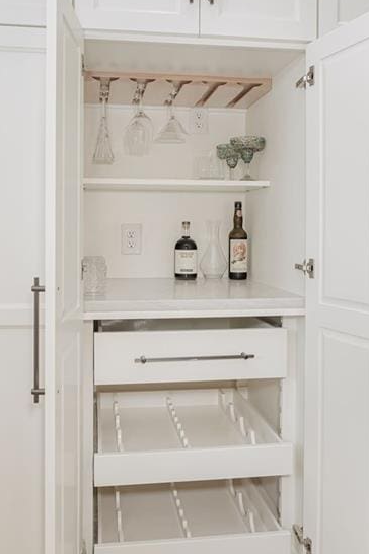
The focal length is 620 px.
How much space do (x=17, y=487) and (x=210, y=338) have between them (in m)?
0.73

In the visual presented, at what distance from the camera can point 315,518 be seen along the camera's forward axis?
1888 mm

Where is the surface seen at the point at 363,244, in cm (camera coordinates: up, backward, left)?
(9, -162, -47)

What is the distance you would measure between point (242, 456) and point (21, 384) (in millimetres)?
719

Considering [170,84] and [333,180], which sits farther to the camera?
[170,84]

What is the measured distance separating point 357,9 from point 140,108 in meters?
0.85

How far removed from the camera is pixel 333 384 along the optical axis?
70.6 inches

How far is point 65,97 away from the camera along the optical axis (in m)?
1.53

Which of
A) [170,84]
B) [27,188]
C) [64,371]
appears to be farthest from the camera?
[170,84]

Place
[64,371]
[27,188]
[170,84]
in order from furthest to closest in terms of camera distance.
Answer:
[170,84], [27,188], [64,371]

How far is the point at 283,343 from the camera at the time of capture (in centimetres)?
200

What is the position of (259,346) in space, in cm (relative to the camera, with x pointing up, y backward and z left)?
(-22, -199, -24)

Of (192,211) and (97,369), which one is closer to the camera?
(97,369)

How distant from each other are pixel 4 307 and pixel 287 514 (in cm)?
113

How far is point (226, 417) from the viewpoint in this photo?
2.45 meters

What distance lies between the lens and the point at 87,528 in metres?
1.95

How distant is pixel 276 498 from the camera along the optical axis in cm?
216

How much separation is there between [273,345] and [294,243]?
1.15ft

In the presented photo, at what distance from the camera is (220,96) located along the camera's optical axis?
247 centimetres

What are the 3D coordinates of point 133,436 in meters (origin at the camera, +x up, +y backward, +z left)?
(-0.57, -2.21, 0.18)

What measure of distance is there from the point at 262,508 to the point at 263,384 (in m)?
0.45

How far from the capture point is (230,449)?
76.9 inches
